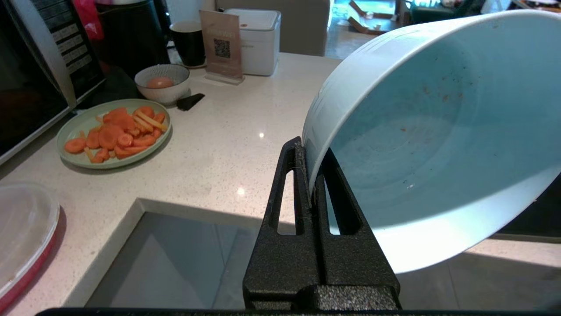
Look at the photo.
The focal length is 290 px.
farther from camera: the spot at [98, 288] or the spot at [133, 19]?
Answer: spot at [133, 19]
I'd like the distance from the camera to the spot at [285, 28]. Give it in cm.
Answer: 206.7
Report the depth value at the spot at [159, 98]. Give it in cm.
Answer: 57.6
